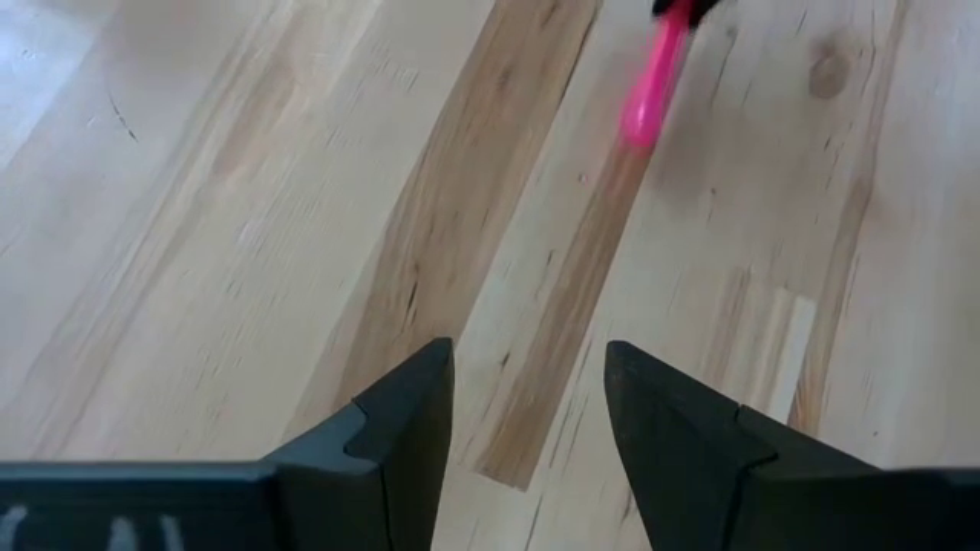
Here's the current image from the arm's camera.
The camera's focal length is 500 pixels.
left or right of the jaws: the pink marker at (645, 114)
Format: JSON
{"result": "right"}
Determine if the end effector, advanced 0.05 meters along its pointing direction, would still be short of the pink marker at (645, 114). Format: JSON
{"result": true}
